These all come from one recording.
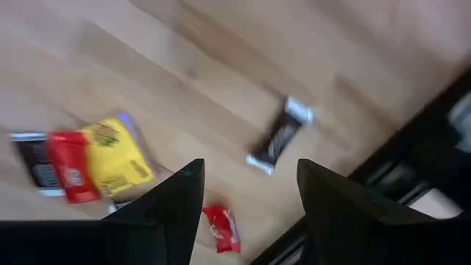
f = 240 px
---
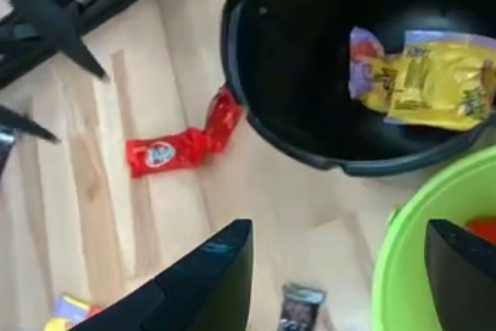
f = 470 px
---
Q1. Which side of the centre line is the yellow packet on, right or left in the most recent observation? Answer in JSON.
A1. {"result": "right"}

